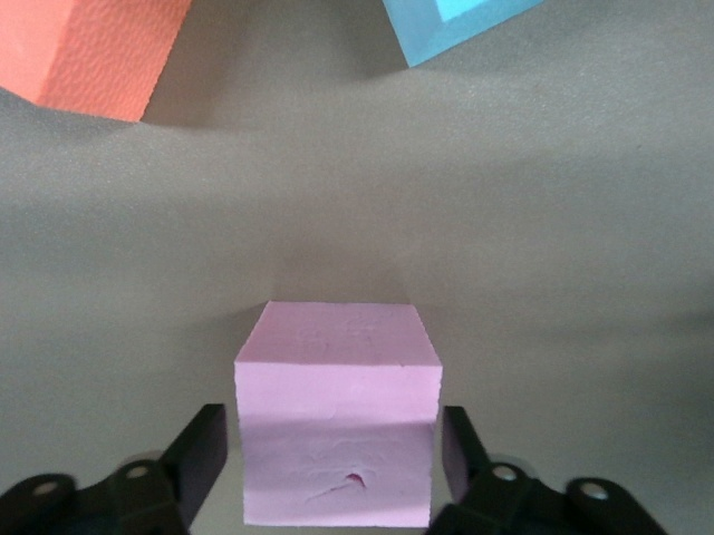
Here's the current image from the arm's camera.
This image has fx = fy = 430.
**Tell me how far it is between pixel (402,356) and pixel (613,80). Report lengths in cm.**
The Euclidean distance from pixel (402,356) to pixel (613,80) measures 13.6 cm.

**How far back from the lens is pixel (460,292)? Report lengths in cm.**
Relative to the camera, pixel (460,292) sits at a depth of 18.6 cm.

**depth of pixel (366,233)
Report lengths in cm.**
The z-distance from the camera to pixel (366,233) is 17.9 cm.

**Which is farther from the spot the photo was taken from, pixel (402,356) or pixel (613,80)?**
When pixel (402,356) and pixel (613,80) are compared by camera distance, the farther is pixel (613,80).

